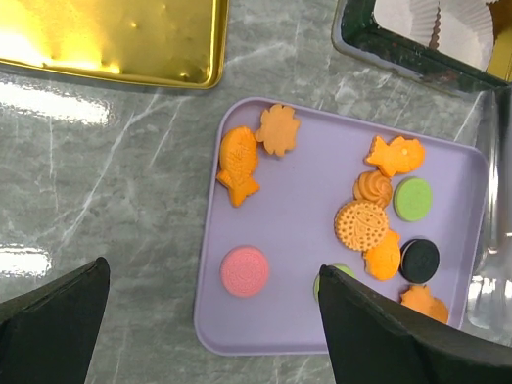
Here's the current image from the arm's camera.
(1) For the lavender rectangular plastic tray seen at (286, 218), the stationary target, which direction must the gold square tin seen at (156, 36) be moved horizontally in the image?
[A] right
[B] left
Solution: [A]
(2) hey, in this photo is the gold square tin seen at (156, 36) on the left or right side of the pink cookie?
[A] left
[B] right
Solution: [A]
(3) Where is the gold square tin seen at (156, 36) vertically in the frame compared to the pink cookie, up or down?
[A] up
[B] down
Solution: [A]
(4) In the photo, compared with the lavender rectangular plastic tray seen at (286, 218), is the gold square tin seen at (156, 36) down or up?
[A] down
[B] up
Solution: [B]
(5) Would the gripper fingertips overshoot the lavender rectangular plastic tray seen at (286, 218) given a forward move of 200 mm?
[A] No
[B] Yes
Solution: [B]
